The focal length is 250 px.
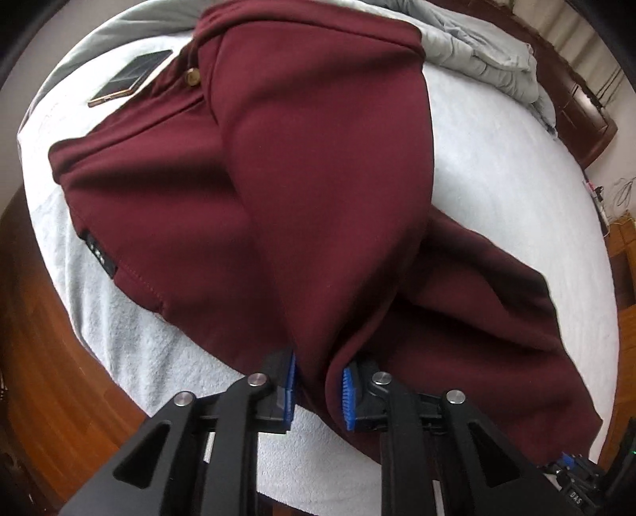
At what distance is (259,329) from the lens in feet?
0.38

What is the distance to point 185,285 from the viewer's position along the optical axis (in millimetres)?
113

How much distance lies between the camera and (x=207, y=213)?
0.13 metres

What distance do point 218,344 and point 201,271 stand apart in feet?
0.12

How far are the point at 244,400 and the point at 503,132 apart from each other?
2.090 feet

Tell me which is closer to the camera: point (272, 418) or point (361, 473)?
point (272, 418)

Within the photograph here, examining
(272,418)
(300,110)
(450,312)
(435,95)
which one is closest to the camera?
(272,418)

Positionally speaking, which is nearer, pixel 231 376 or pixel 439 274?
pixel 231 376

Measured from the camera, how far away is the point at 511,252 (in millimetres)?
203

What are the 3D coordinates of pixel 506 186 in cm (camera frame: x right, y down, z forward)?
(28.0, -12.4, 25.9)

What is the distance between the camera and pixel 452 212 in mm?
192

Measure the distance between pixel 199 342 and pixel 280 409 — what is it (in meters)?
0.07

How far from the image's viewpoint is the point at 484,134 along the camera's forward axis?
1.018ft

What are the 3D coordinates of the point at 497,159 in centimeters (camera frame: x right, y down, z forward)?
(29.8, -18.2, 28.5)

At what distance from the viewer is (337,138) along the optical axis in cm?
9.9

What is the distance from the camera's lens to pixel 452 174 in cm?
21.9

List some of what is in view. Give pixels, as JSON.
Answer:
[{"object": "phone", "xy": [131, 77]}, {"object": "brass button", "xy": [193, 76]}, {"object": "white bed cover", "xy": [517, 167]}, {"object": "dark wooden cabinet", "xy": [576, 115]}, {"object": "grey duvet", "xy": [485, 52]}]

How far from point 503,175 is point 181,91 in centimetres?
43.7
